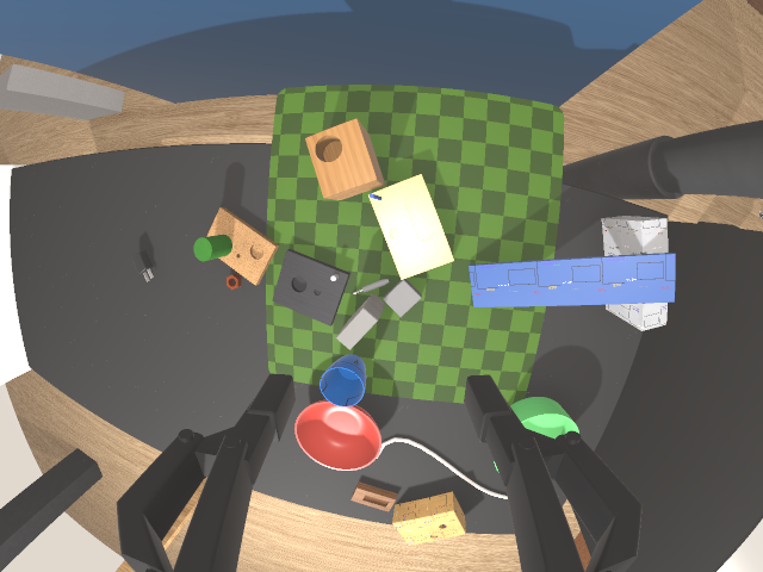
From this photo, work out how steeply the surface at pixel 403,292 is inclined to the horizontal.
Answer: 1°
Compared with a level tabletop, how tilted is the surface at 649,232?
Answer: 0°
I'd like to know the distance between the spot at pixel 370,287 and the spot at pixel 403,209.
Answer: 11 centimetres
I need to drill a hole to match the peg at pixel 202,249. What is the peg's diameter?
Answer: 3 centimetres
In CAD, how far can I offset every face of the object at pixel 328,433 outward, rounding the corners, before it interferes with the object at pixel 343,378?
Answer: 1 centimetre
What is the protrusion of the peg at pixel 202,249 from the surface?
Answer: 5 centimetres
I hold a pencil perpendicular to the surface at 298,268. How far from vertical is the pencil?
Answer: 0°
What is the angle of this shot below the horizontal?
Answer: 76°
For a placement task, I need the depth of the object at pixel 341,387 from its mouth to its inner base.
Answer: 6 centimetres
